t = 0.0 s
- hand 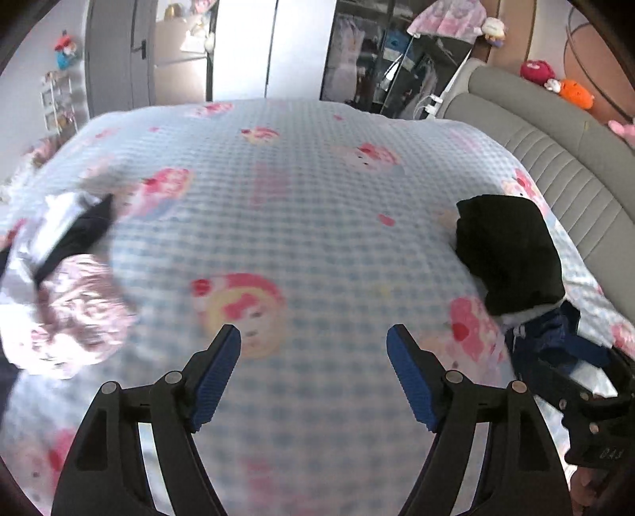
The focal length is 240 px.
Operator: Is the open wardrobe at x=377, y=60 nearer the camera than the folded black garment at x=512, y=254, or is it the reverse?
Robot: The folded black garment.
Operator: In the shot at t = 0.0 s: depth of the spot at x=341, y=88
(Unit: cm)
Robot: 148.5 centimetres.
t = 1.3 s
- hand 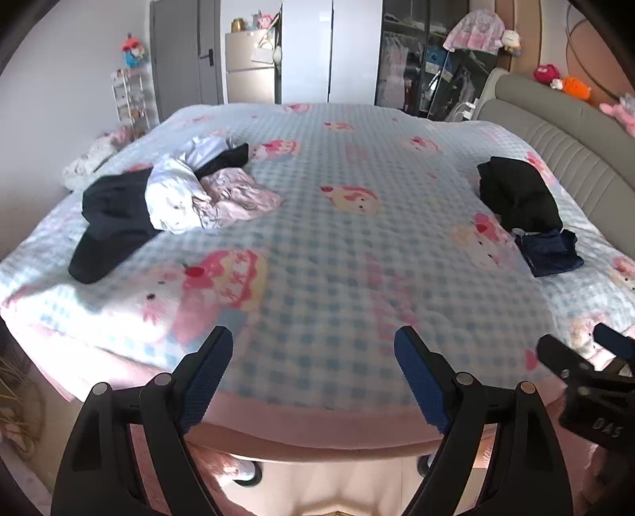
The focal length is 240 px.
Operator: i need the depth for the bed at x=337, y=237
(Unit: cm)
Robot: 40.3 centimetres.
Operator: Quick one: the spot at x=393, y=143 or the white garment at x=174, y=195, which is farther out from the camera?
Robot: The spot at x=393, y=143.
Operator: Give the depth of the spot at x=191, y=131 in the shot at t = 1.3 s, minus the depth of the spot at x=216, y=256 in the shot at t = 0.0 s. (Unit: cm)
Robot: 51.0 centimetres.
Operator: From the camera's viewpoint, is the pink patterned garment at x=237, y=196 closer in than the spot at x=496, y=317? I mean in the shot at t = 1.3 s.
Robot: No.
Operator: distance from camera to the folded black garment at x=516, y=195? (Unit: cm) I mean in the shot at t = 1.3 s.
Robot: 44.0 centimetres.
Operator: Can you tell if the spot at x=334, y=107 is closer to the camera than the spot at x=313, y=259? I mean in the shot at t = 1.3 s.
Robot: No.
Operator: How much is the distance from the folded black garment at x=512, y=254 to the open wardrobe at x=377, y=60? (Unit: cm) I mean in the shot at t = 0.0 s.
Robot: 181.0 centimetres.
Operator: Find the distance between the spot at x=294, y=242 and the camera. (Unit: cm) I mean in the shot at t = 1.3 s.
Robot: 38.8 centimetres.
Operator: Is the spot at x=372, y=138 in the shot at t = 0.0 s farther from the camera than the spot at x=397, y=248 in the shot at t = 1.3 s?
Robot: Yes.
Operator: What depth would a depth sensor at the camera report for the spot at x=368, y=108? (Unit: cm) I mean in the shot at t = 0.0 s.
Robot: 162.1 centimetres.
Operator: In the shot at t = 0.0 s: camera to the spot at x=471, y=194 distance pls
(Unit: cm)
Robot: 51.7 centimetres.
